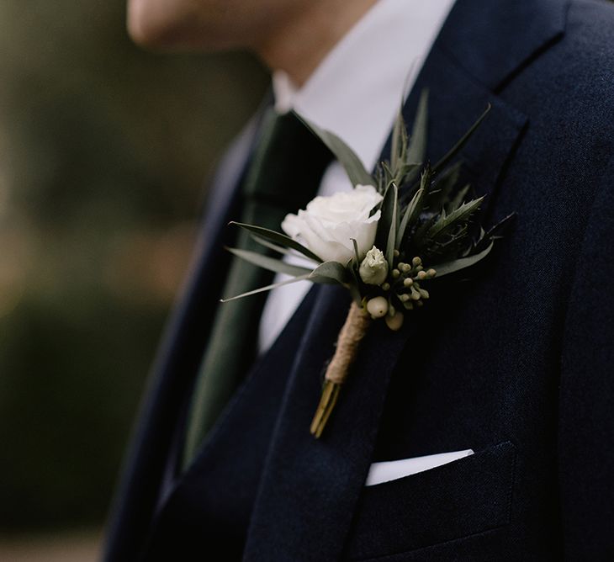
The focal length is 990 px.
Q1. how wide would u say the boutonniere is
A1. Somewhere near 10.4 centimeters.

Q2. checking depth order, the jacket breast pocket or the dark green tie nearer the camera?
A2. The jacket breast pocket is closest.

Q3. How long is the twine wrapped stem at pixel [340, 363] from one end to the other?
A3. Looks like 7.2 centimeters.

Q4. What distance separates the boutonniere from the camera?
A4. That's 49.6 centimeters.

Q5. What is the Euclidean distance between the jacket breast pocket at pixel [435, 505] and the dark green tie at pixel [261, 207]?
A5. ~27.0 centimeters

